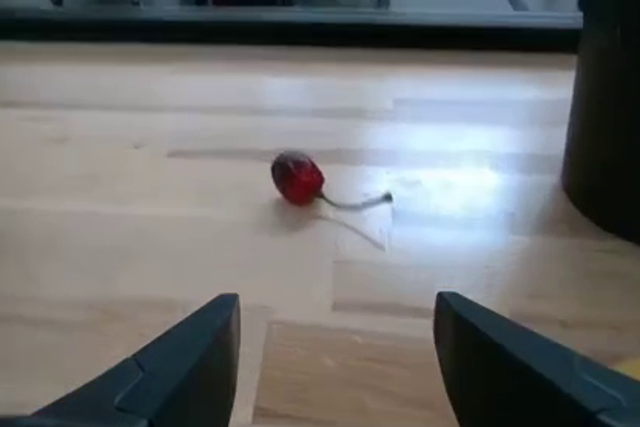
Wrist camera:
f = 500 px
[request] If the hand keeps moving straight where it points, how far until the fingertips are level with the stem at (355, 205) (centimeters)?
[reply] 11.8
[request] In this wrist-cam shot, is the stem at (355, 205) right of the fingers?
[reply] Yes
